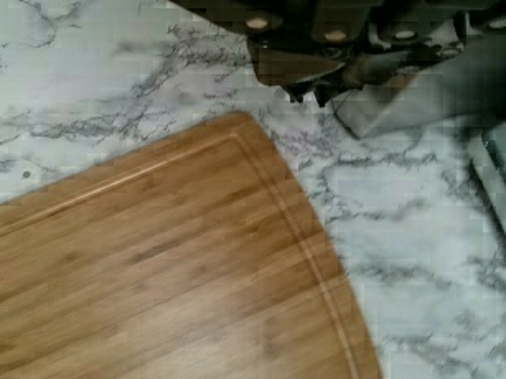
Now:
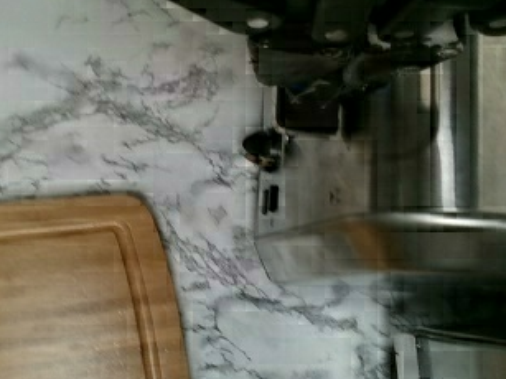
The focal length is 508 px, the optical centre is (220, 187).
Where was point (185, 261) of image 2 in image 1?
[289, 150]
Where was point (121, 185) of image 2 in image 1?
[223, 110]
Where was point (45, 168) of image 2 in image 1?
[168, 116]
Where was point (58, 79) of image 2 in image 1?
[154, 50]
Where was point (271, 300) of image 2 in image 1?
[363, 159]
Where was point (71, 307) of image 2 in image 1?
[223, 199]
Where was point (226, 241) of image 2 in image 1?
[314, 126]
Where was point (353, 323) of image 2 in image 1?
[433, 157]
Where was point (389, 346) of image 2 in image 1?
[468, 165]
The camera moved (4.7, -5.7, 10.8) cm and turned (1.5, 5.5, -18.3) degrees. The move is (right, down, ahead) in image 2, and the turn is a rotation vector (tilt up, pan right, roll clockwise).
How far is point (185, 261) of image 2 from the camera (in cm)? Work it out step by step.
In image 1: (289, 150)
Lens distortion: small
With the camera's turn undone = (289, 150) rotated by (-1.5, -5.5, 18.3) degrees = (247, 179)
Shift in y = 179 − 261 = -82 px
Pixels from centre = 179 − 187 = -8 px
Depth = (focal length × move down − pixels from centre × move ahead) / shift = (508 × (-5.7) − (-8) × 10.8) / (-82) = (-2895.6 − (-86.4)) / (-82) = -2809.2 / (-82) = 34.3 cm
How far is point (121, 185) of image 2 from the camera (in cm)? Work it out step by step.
In image 1: (223, 110)
Lens distortion: small
With the camera's turn undone = (223, 110) rotated by (-1.5, -5.5, 18.3) degrees = (197, 120)
Shift in x = 197 − 121 = 76 px
Pixels from centre = 197 − 220 = -23 px
Depth = (focal length × move right − pixels from centre × move ahead) / shift = (508 × 4.7 − (-23) × 10.8) / 76 = (2387.6 − (-248.4)) / 76 = 2636 / 76 = 34.7 cm
